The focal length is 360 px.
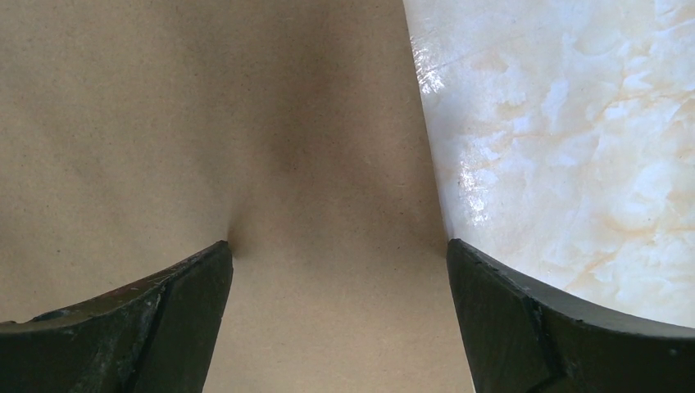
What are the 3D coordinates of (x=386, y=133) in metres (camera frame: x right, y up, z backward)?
(0.014, 0.025, -0.133)

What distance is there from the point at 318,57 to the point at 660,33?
0.12 m

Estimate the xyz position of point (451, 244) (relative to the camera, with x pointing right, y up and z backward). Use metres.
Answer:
(0.042, -0.019, -0.144)

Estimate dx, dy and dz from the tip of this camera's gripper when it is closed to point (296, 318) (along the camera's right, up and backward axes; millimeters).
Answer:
(-21, -36, -19)

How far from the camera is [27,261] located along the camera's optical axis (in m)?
0.16

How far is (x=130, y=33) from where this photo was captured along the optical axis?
0.12m

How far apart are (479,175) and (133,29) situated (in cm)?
13.6

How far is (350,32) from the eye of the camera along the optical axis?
0.395ft

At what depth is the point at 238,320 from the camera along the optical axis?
169 mm

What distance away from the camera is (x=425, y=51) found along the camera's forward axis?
122 millimetres

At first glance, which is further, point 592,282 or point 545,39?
point 592,282

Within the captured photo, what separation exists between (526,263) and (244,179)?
125 millimetres

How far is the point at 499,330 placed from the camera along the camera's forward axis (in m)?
0.10

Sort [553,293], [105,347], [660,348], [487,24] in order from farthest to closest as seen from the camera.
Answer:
[487,24], [553,293], [105,347], [660,348]

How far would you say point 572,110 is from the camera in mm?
128

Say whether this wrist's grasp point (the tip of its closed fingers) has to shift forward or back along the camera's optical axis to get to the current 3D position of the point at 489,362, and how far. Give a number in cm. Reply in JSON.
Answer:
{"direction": "back", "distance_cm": 4.4}

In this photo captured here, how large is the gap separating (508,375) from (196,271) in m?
0.10

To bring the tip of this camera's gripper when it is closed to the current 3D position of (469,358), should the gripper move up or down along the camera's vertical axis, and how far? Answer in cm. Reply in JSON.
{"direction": "down", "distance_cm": 3.5}

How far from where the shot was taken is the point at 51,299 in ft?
0.55

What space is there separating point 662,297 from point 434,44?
154 millimetres

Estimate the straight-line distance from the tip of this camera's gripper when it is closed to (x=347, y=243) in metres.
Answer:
0.005

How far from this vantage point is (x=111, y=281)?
0.532 feet

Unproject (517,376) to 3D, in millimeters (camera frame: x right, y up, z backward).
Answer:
(43, -44, -88)

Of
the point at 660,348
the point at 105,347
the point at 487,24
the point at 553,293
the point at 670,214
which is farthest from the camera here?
the point at 670,214

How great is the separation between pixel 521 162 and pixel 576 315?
3.02 inches

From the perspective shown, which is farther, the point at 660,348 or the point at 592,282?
the point at 592,282

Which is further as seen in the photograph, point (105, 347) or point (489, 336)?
point (489, 336)
